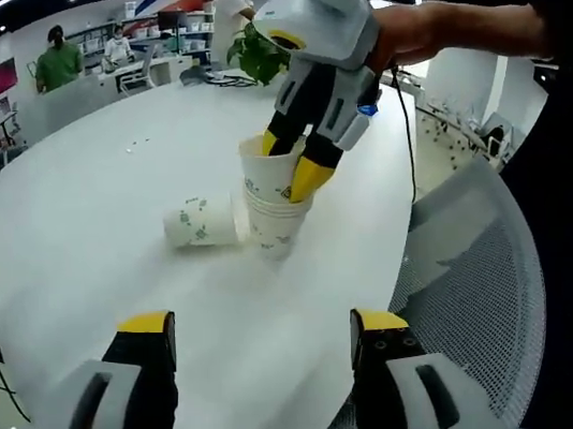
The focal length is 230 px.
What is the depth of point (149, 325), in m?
0.09
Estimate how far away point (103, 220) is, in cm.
30.4
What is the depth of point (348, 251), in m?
0.29
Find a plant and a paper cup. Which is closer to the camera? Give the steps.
Plant: at (262, 58), depth ≈ 69.7 cm
Paper cup: at (267, 173), depth ≈ 20.1 cm
Depths: 20.1 < 69.7
Closer: paper cup
